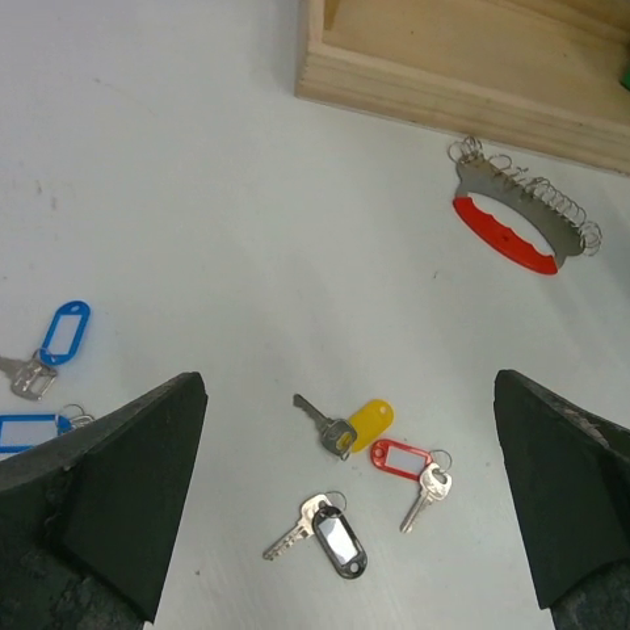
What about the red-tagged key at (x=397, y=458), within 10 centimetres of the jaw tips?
Nope

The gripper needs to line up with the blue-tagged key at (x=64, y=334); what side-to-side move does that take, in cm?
17.8 centimetres to the left

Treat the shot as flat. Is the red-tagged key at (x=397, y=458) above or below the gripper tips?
Below

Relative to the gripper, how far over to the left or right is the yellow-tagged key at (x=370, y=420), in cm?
1.5 centimetres to the right

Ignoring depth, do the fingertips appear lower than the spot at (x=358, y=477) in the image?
Nope

